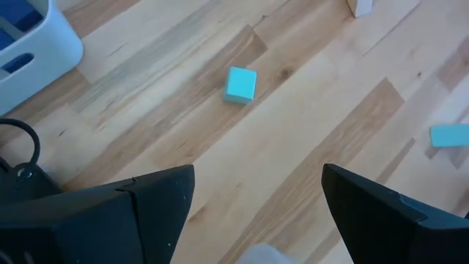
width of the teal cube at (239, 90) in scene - 0.030 m
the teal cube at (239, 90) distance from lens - 0.251 m
